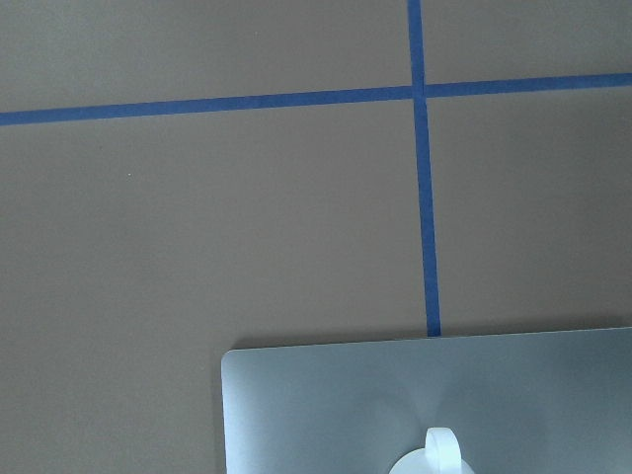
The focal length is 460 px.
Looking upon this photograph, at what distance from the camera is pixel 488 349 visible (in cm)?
33.0

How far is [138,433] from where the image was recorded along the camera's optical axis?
34.8 cm

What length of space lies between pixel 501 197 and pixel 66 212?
33.1 cm

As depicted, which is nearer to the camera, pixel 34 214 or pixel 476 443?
pixel 476 443

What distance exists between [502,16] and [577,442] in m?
0.32

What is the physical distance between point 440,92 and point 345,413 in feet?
0.81

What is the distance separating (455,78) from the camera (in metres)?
0.34

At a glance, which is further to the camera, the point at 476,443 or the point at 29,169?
the point at 29,169

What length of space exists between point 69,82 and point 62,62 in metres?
0.02

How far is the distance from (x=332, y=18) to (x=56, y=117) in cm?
22.6

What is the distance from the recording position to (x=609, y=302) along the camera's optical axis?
337mm

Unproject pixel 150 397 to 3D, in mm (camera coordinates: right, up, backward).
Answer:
(-126, -121, -349)

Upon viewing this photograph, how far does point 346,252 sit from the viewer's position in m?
0.34

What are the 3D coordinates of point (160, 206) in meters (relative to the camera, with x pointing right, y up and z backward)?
(-0.119, 0.025, -0.351)

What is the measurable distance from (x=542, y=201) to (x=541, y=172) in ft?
0.07

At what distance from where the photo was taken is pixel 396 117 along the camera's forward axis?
346 mm

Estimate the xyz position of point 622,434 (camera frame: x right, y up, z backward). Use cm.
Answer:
(21.9, -13.9, -32.4)

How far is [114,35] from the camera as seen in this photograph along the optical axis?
0.35 meters

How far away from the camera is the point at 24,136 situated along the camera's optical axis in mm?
357

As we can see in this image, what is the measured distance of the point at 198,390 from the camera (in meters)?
0.35
